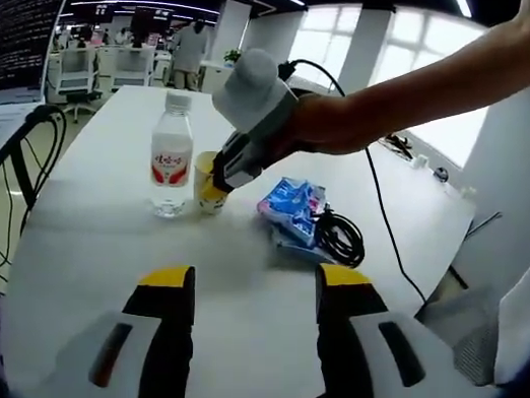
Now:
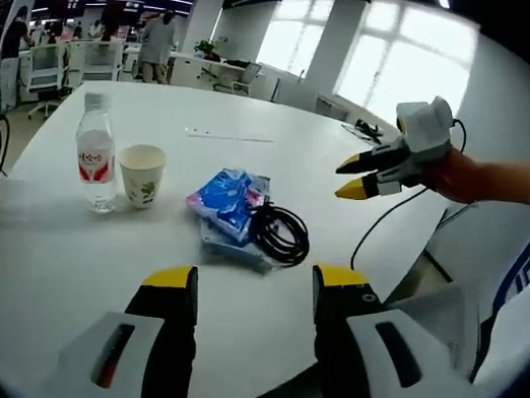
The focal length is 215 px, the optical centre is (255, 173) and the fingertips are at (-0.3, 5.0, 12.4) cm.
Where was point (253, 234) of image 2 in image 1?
[318, 238]
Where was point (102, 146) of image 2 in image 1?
[181, 149]
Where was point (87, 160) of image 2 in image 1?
[165, 163]
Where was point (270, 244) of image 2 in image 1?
[333, 247]
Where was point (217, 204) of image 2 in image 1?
[289, 210]
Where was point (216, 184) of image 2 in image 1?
[280, 191]
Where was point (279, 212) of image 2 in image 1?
[338, 219]
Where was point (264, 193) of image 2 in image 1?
[323, 201]
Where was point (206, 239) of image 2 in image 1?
[280, 243]
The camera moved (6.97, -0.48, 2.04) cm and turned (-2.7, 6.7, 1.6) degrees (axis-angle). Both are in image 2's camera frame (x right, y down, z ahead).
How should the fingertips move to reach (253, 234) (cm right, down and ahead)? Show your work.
Same point in image 1: (318, 238)
Lens distortion: too large to triangulate
Depth ≈ 32.0 cm
Right of the camera = (x − centre x) × depth ÷ focal length = (253 − 255) × 32.0 ÷ 215 = -0.3 cm
Down from the camera = (y − centre y) × depth ÷ focal length = (234 − 173) × 32.0 ÷ 215 = 9.1 cm
From the fingertips = (right, down, depth) − fingertips = (-0.3, 9.1, 32.0) − (-0.3, 5.0, 12.4) = (0.0, 4.1, 19.6) cm
Between the fingers? no
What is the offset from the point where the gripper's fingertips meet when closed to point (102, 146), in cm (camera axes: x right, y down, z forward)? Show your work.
Same point in image 1: (181, 149)
Lens distortion: too large to triangulate
Depth ≈ 21.2 cm
Right of the camera ≈ -18.7 cm
Down from the camera ≈ -3.3 cm
From the fingertips = (right, down, depth) − fingertips = (-18.7, -3.3, 21.2) − (-0.3, 5.0, 12.4) = (-18.4, -8.3, 8.8) cm
Between the fingers? no
